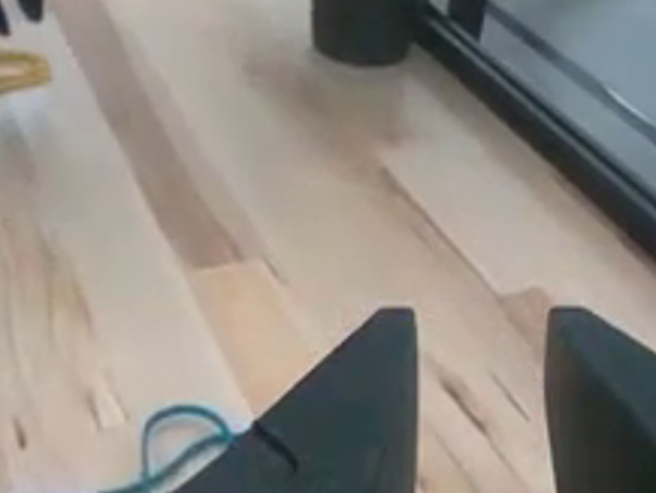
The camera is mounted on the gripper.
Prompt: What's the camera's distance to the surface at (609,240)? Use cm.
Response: The camera is 50.3cm from the surface at (609,240).

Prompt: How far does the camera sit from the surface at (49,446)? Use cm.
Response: 36.0cm from the camera.

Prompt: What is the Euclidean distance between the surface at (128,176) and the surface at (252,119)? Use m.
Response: 0.090m

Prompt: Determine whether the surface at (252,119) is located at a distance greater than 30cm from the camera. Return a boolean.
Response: True

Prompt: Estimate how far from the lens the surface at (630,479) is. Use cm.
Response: About 7.9cm.

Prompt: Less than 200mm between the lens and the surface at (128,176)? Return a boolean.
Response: False

